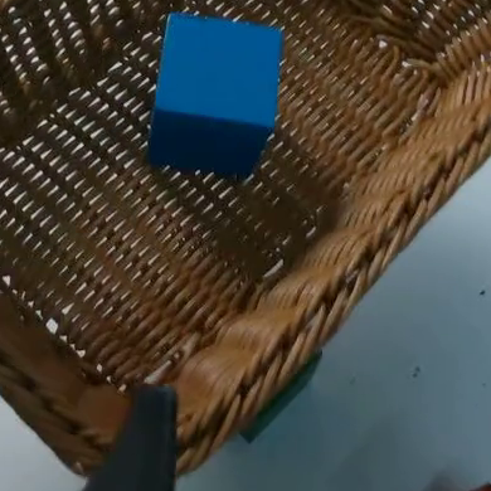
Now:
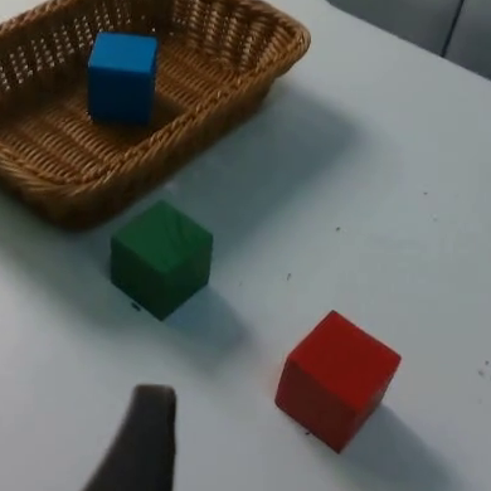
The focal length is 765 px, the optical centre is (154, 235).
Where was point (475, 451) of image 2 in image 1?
out of view
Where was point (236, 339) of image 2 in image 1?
[347, 472]
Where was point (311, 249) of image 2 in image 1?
[446, 327]
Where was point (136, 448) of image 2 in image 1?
on the gripper
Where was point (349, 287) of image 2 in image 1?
out of view
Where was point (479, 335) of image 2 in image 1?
out of view
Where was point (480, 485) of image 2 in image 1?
out of view
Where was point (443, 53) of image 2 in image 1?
out of view
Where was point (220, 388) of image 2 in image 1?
out of view
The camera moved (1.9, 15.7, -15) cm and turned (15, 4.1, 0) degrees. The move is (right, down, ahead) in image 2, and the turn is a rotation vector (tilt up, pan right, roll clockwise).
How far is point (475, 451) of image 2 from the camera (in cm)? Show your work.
Match in image 1: out of view, so can't triangulate
Depth: about 47.1 cm
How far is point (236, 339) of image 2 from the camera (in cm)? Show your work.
Match in image 1: (347, 472)
Lens distortion: small
With the camera's turn undone = (347, 472) rotated by (-15, -4.1, 0) degrees = (310, 711)
Shift in y = 711 - 339 = 372 px
Pixels from centre = 711 - 235 = 476 px
Depth = (focal length * move down - pixels from centre * move ahead) / shift = (765 * 15.7 - 476 * (-15)) / 372 = (12010.5 - (-7140)) / 372 = 19150.5 / 372 = 51.5 cm
